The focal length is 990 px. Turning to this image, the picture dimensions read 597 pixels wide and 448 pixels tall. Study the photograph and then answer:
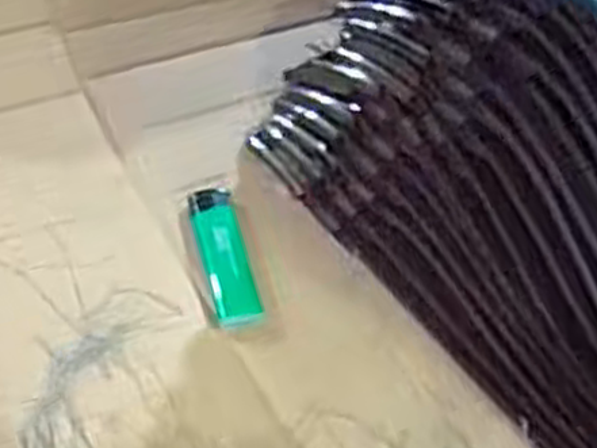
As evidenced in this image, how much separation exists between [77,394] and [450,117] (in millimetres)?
208

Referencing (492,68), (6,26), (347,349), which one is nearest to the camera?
(492,68)

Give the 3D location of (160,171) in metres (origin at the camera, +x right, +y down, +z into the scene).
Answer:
(-0.076, -0.029, 0.533)

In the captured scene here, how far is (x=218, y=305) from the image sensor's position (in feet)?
1.564

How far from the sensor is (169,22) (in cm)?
58.7

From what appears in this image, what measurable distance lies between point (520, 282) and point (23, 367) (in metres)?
0.235

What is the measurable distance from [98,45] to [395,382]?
9.95 inches

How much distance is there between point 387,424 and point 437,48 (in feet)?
0.560

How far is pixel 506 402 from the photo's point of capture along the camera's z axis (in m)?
0.502

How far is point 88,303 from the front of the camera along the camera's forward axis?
1.510 feet

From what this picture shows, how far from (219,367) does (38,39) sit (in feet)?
0.722

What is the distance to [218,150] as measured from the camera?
0.546 metres

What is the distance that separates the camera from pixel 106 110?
1.796 ft

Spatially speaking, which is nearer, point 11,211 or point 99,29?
point 11,211

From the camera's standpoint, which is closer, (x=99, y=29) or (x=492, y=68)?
(x=492, y=68)

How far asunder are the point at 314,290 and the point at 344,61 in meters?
0.114

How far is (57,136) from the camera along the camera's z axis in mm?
529

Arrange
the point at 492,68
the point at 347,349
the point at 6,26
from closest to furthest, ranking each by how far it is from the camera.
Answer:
1. the point at 492,68
2. the point at 347,349
3. the point at 6,26

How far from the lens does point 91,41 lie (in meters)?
0.557

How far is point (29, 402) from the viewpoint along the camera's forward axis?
16.41 inches

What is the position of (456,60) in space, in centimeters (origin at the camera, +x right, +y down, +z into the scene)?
(6.8, -7.2, 44.4)

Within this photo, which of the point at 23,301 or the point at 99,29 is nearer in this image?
the point at 23,301

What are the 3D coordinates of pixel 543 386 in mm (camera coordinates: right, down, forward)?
(114, 77, 494)
